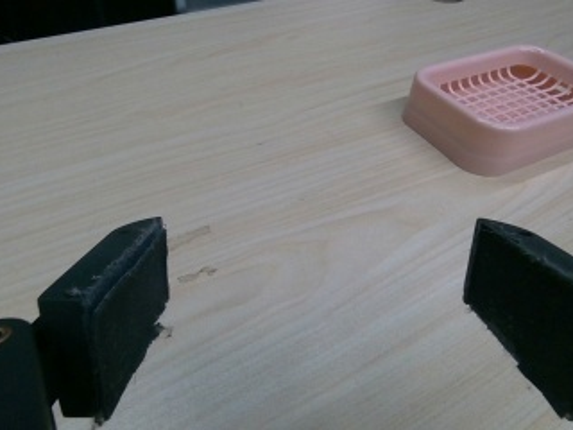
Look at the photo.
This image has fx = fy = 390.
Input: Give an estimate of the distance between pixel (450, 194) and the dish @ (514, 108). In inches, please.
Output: Around 3.8 inches.
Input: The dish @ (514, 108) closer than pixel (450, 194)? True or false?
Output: False.
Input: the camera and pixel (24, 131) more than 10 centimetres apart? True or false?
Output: True.
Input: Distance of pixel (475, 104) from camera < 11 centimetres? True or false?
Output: False.
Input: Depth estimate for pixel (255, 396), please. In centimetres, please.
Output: Around 15.2 centimetres.
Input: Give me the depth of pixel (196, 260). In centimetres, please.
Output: Around 19.7 centimetres.
